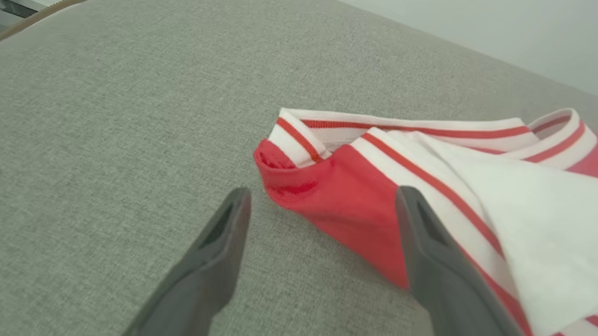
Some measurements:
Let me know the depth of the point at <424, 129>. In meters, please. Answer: The depth is 0.163 m.
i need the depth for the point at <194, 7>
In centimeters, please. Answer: Close to 31.3 cm.
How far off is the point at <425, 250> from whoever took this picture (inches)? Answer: Maybe 3.2 in.
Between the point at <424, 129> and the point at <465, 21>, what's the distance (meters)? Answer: It's about 0.410 m.
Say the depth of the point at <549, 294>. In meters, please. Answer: It's 0.119 m away.
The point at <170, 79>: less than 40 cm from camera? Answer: yes
